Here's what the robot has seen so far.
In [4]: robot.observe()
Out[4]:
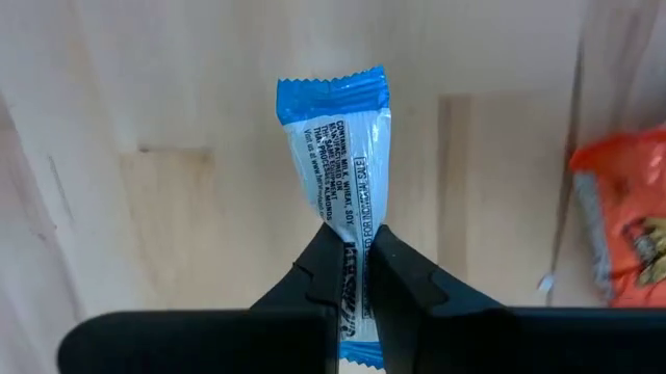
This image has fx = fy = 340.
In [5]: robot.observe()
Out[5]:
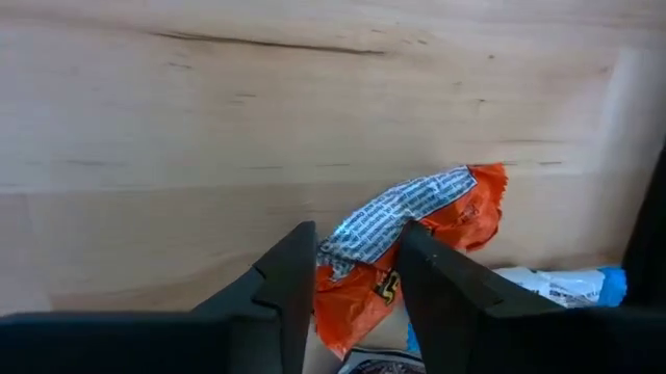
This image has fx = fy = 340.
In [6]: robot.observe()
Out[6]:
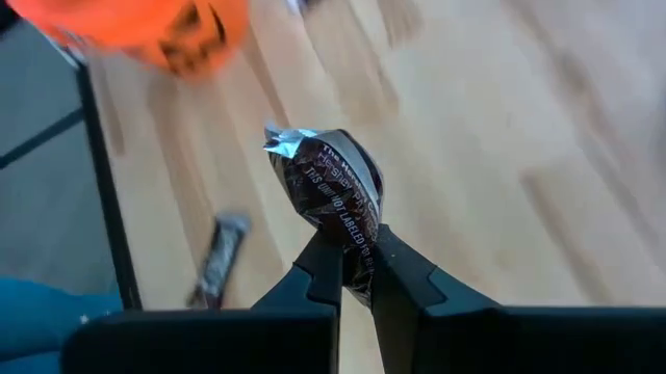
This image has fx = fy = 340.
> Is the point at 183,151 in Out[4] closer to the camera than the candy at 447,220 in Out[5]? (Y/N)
N.
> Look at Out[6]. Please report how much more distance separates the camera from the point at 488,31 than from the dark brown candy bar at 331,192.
0.152 meters.
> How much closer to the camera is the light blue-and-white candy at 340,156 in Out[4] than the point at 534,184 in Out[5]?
0.027 meters.
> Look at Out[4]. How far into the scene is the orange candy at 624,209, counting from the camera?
0.105 meters.
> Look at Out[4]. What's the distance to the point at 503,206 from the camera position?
0.127 meters.
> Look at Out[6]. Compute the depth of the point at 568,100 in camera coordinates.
0.217 meters.
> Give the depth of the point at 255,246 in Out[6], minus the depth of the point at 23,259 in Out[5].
0.185 meters.
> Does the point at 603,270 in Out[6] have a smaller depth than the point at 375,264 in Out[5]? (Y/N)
N.
